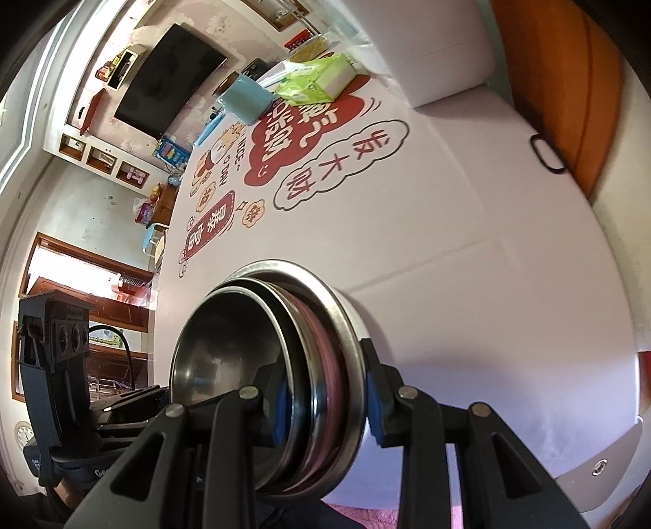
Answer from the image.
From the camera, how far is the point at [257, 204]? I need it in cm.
Close to 39.2 cm.
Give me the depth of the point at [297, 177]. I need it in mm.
Roughly 349 mm.
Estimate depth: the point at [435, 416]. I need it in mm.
Roughly 64 mm.
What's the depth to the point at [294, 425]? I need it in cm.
8.1 cm or so.
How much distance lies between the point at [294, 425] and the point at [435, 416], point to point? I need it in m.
My estimate is 0.051 m.
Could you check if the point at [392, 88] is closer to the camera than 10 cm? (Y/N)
N
